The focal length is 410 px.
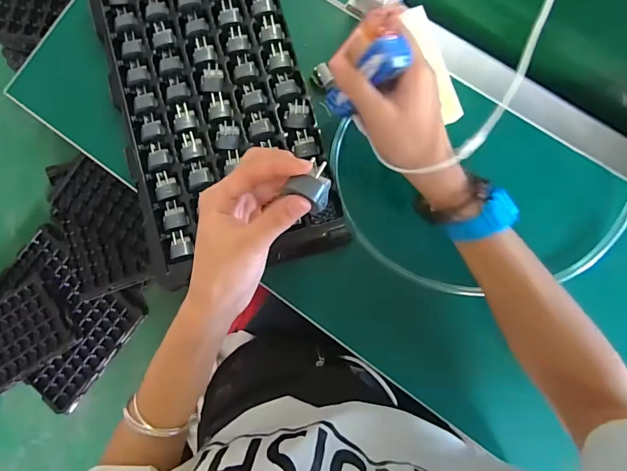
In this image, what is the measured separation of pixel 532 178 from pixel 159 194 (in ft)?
1.279

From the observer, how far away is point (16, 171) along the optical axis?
3.899 feet

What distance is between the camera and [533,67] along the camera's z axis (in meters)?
0.581

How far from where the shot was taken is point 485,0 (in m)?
0.551

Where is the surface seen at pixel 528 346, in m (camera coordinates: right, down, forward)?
(0.171, 0.088, 0.379)

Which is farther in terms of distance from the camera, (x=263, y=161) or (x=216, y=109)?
(x=216, y=109)

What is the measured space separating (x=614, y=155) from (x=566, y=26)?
0.185 m

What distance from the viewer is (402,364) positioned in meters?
0.448

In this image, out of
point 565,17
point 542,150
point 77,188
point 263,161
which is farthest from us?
point 77,188

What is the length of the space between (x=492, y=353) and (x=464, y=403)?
2.13 inches

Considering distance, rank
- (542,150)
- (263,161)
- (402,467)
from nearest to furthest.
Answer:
(263,161) → (402,467) → (542,150)

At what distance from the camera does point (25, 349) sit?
3.550ft

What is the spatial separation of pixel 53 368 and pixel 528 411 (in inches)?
46.45

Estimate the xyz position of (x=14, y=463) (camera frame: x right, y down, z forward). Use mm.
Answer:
(-894, 676, 1162)

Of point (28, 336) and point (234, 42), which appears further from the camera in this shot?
point (28, 336)

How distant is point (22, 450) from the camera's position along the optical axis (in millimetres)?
1154

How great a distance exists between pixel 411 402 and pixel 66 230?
97.8 centimetres

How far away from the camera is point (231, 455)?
0.305 metres

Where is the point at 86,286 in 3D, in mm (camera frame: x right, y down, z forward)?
(-601, 133, 1023)

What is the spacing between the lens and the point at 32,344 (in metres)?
1.085

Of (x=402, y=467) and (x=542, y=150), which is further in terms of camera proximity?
(x=542, y=150)

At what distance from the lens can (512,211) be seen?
1.165 feet

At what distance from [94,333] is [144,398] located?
94.5cm
